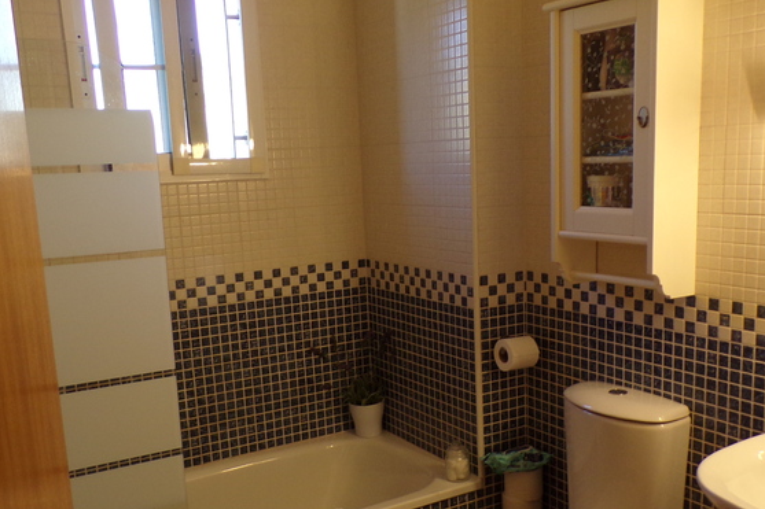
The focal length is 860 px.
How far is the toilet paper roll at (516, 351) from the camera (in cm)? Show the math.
Endpoints: (493, 353), (540, 353)
Physical span ≈ 14.0 cm
Span in the image = 540 - 493 = 47 px
Depth = focal length * physical span / span in the image = 860 * 14.0 / 47 = 256.2 cm
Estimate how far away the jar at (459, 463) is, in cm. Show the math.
Endpoints: (455, 441), (457, 481)
Physical span ≈ 12.5 cm
Span in the image = sqrt((457 - 455)^2 + (481 - 441)^2) = 40 px
Depth = focal length * physical span / span in the image = 860 * 12.5 / 40 = 268.8 cm
